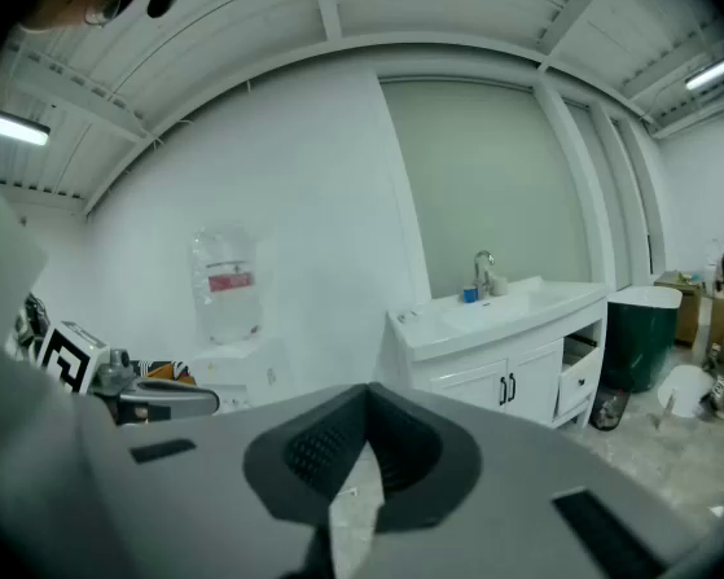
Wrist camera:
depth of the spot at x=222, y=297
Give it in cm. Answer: Depth: 62.9 cm.
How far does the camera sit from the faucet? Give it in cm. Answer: The camera is 95.6 cm from the faucet.
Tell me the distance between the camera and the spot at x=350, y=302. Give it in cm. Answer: 107.1 cm.
